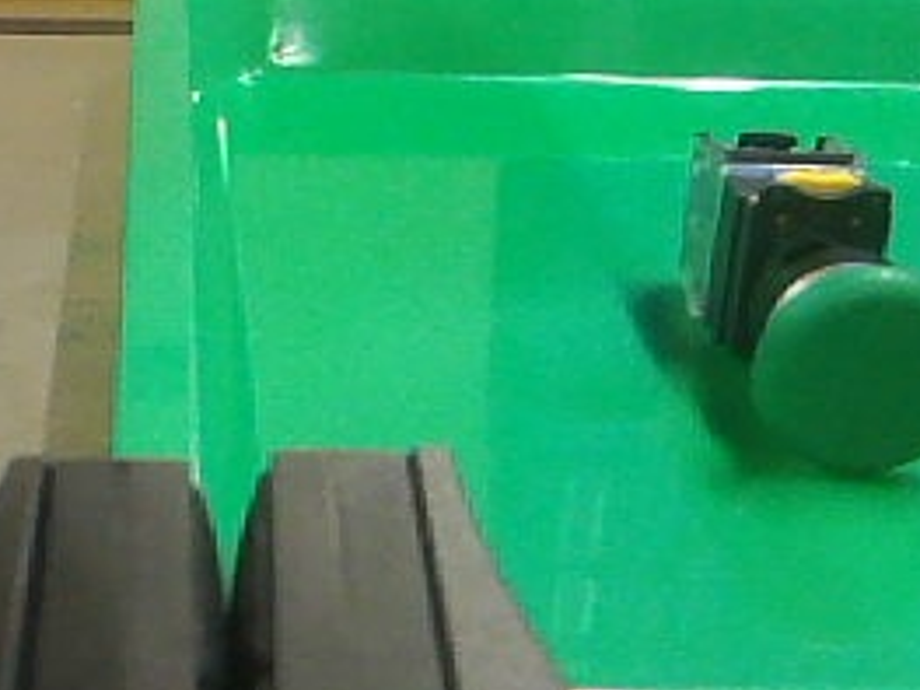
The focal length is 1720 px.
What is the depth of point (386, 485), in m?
0.107
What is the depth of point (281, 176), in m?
0.419
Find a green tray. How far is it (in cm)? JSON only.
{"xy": [411, 173], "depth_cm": 42.2}
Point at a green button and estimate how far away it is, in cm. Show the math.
Position in the image: (869, 369)
Endpoints: (822, 459), (914, 274)
Apparent size = √((914 − 822)² + (459 − 274)²) = 207 px
True size ≈ 3.6 cm
Distance from the camera = focal length × true size ÷ apparent size = 1720 × 3.6 ÷ 207 = 29.9 cm
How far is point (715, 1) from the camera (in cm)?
48.9
